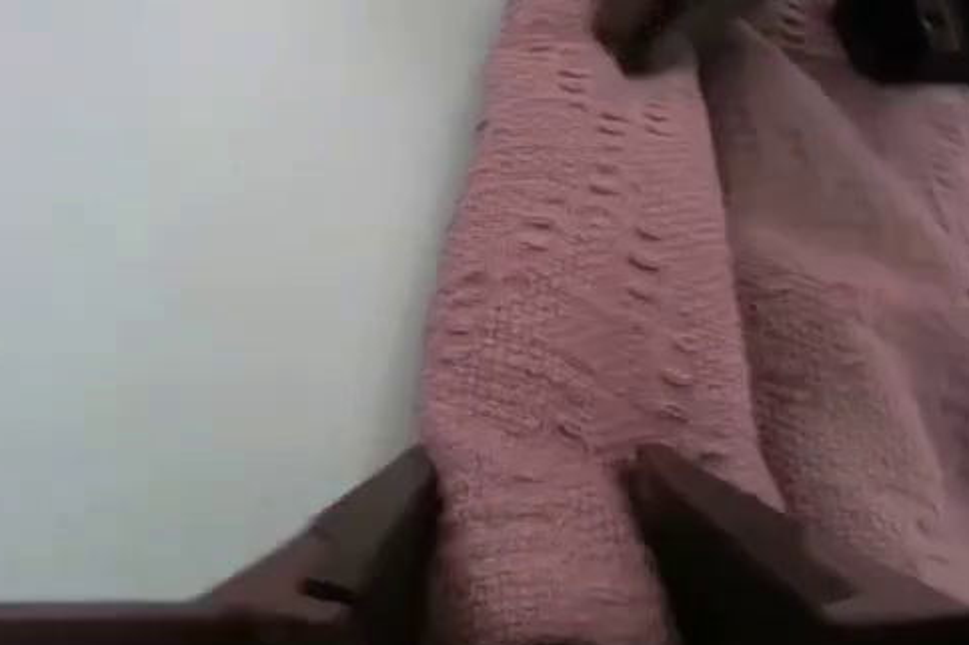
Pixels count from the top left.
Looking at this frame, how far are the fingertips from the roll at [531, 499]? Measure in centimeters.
Roughly 1.7 cm.
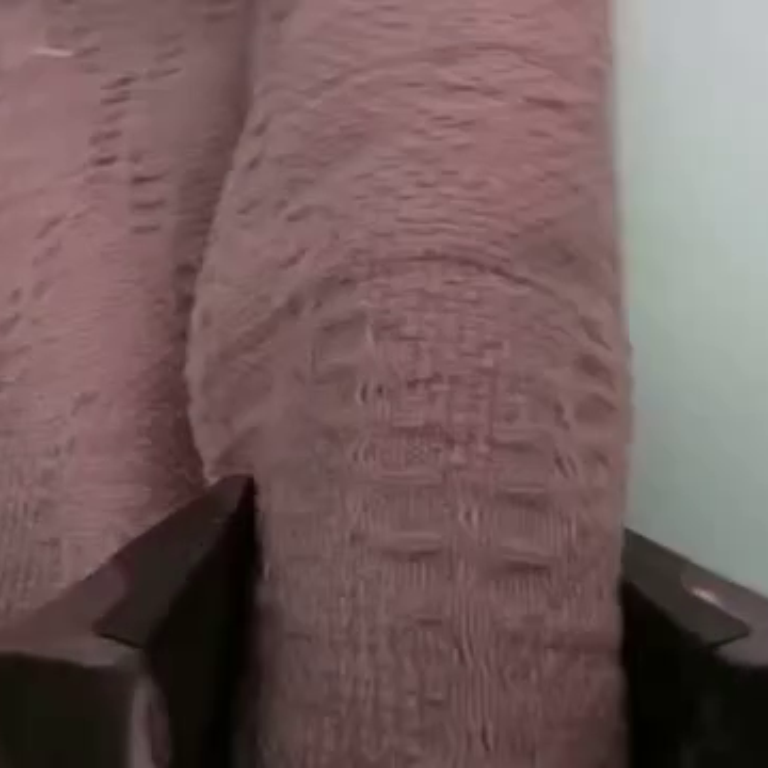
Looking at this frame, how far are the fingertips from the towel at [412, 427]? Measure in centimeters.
Roughly 4.0 cm.
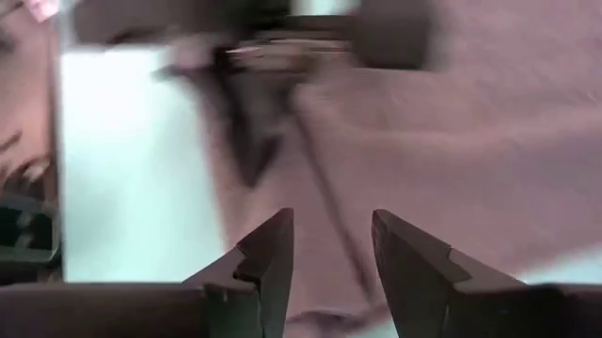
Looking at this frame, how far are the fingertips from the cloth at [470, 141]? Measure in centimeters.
Roughly 14.6 cm.
